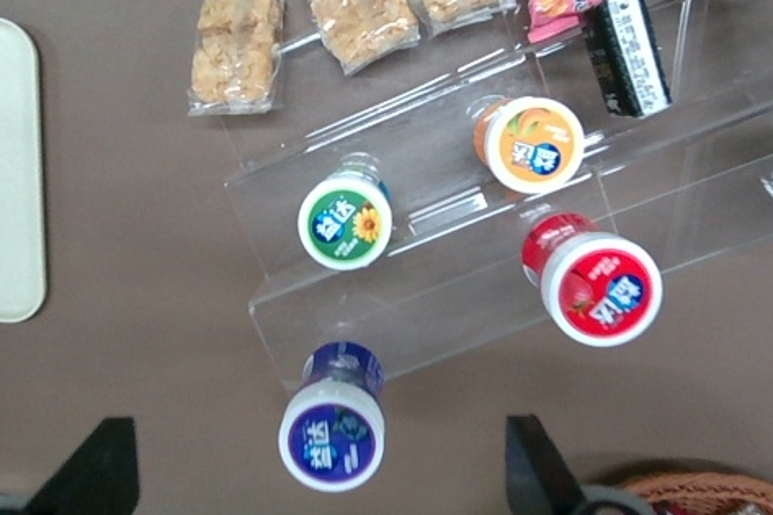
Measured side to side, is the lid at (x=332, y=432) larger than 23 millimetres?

Yep

